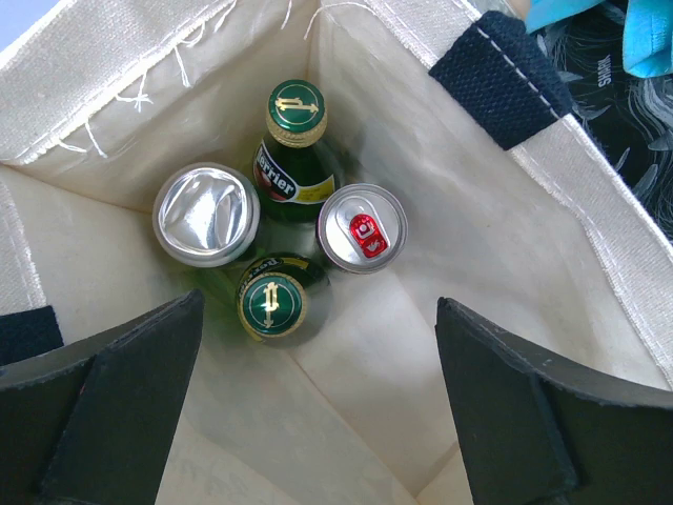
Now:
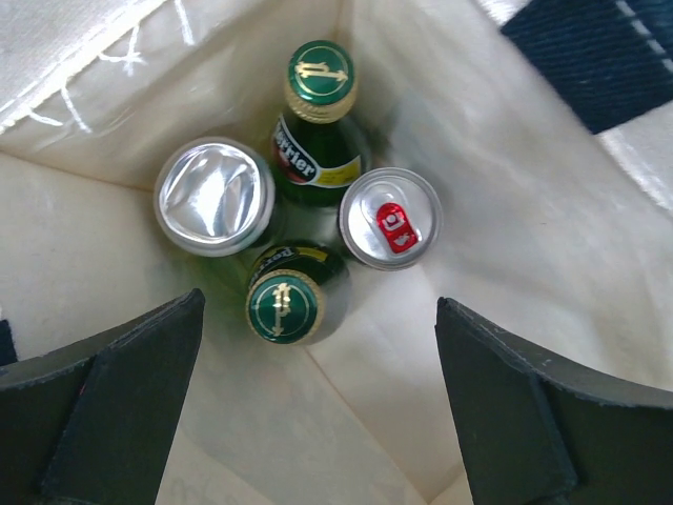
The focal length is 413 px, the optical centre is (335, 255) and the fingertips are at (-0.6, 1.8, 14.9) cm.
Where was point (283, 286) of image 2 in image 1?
[272, 284]
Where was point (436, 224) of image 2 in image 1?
[403, 231]
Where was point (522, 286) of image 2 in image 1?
[482, 284]
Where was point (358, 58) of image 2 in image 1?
[326, 93]
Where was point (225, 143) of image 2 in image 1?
[215, 167]
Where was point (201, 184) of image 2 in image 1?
[195, 203]
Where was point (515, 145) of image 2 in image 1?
[456, 161]
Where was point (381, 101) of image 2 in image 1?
[348, 127]
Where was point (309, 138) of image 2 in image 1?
[288, 161]
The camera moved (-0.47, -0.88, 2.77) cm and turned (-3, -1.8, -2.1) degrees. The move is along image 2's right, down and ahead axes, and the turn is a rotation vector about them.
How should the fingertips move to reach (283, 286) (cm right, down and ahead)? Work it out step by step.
Same point in image 1: (272, 284)
Lens distortion: small
With the camera's turn undone = (272, 284) rotated by (3, 1.8, 2.1) degrees = (285, 260)
Disparity in y = 260 - 286 = -26 px
Pixels from centre = 260 - 255 = 5 px
Depth = (focal length × move down - pixels from centre × move ahead) / disparity = (413 × (-0.88) - 5 × 2.77) / (-26) = (-363.44 - 13.85) / (-26) = -377.29 / (-26) = 14.5 cm
Right of the camera = (x - centre x) × depth / focal length = (283 - 335) × 14.5 / 413 = -1.8 cm
Down from the camera = (y - centre y) × depth / focal length = (286 - 255) × 14.5 / 413 = 1.1 cm
Offset = (right, down, depth) - fingertips = (-1.8, 1.1, 14.5) - (-0.6, 1.8, 14.9) = (-1.2, -0.7, -0.4) cm
Between the fingers? yes
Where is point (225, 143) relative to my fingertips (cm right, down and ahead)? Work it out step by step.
Same point in image 1: (215, 167)
Lens distortion: small
With the camera's turn undone = (215, 167) rotated by (3, 1.8, 2.1) degrees = (231, 141)
Disparity in x = 231 - 225 = 6 px, too small to triangulate
Depth by eye ≈ 18.8 cm
Right of the camera = (x - centre x) × depth / focal length = (225 - 335) × 18.8 / 413 = -5.0 cm
Down from the camera = (y - centre y) × depth / focal length = (143 - 255) × 18.8 / 413 = -5.1 cm
Offset = (right, down, depth) - fingertips = (-5.0, -5.1, 18.8) - (-0.6, 1.8, 14.9) = (-4.4, -6.9, 3.9) cm
Between the fingers? no
